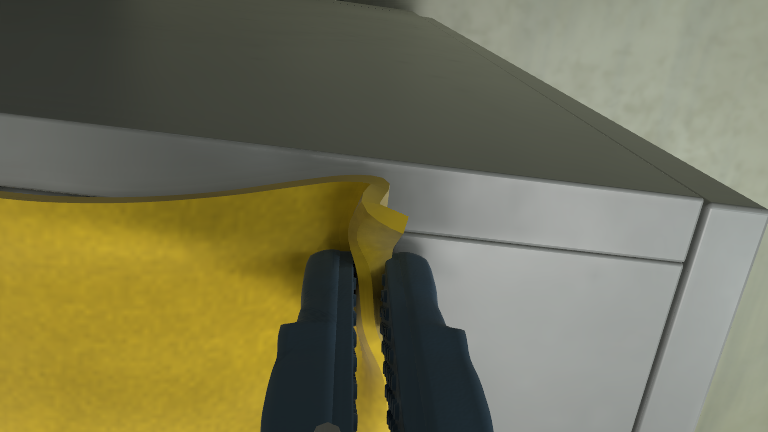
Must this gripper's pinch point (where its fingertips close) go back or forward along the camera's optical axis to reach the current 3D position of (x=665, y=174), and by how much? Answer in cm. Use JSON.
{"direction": "forward", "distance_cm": 1.9}

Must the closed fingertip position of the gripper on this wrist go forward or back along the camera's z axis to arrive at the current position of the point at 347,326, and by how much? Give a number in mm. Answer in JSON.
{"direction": "back", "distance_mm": 39}

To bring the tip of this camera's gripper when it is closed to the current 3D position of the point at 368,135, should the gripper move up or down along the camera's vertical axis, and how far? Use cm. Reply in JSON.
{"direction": "up", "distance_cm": 3.8}

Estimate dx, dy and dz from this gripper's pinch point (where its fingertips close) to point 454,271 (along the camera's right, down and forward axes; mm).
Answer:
(22, -2, 3)

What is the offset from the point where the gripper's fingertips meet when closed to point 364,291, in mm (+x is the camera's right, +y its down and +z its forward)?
(0, 1, -11)

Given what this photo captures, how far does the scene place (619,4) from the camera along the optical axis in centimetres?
97.5

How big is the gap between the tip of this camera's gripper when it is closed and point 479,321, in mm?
33

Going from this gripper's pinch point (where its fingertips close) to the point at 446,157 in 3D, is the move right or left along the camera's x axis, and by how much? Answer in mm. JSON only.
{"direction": "right", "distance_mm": 20}

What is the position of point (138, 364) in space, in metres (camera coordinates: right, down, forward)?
(-0.063, 0.038, 0.172)

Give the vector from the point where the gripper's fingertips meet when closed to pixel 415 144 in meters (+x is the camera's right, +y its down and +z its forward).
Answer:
(0.013, -0.036, 0.012)

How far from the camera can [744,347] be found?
1.187 metres

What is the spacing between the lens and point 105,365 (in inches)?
6.75

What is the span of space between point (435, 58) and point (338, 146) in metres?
0.244

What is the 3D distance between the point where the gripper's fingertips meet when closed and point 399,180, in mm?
27

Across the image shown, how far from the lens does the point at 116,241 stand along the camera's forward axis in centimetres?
15.9

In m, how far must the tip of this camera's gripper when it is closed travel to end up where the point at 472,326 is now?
0.032

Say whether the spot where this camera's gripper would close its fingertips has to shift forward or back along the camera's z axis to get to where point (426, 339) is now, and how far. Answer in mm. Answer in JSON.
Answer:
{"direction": "back", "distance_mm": 43}

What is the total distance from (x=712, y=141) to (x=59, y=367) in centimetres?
107.8

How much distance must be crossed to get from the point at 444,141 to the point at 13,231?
0.111 metres

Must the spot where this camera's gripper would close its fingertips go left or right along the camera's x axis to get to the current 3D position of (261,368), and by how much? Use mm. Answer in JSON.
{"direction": "left", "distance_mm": 27}
